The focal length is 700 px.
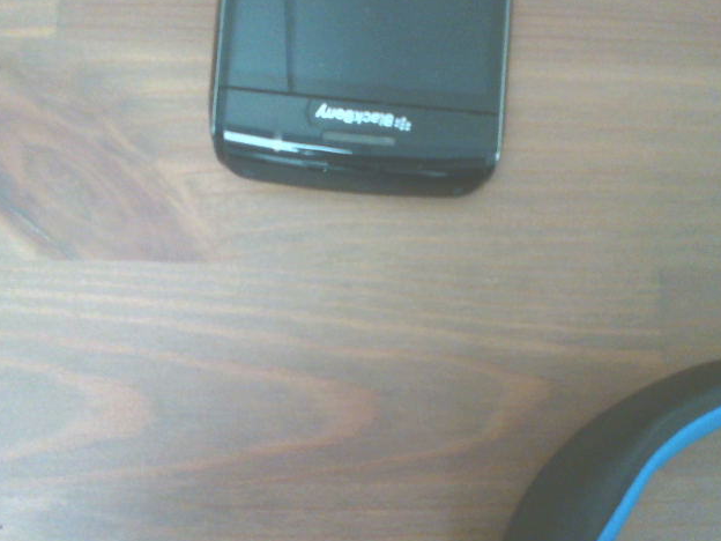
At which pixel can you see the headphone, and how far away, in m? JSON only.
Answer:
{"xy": [639, 468], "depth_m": 0.132}

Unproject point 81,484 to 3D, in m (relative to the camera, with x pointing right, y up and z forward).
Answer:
(-0.055, -0.042, 0.140)

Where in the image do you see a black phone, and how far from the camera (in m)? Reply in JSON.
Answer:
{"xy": [362, 88], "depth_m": 0.140}

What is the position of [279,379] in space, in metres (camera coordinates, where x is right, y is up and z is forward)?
(-0.017, -0.023, 0.145)

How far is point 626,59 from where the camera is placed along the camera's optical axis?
0.158 metres

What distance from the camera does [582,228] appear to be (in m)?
0.154

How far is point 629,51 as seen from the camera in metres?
0.159

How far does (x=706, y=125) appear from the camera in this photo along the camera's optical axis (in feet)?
0.522

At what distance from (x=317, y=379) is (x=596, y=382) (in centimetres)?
6.0

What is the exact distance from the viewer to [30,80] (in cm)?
14.5

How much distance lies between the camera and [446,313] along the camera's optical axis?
15.0cm

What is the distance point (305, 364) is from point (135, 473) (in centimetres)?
4.0

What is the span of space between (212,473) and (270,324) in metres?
0.032

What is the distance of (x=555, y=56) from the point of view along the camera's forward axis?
157 millimetres

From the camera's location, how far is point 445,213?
0.151m

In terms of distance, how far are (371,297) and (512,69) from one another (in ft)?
0.196
